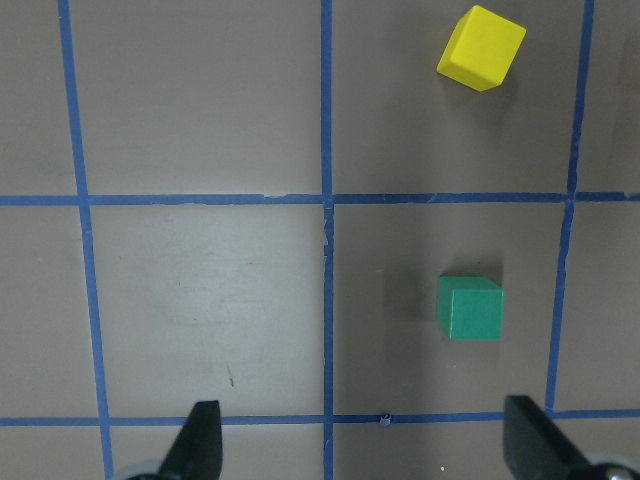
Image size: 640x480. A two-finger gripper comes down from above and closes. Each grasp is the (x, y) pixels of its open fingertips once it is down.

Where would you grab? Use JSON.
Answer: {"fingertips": [[437, 336], [492, 268]]}

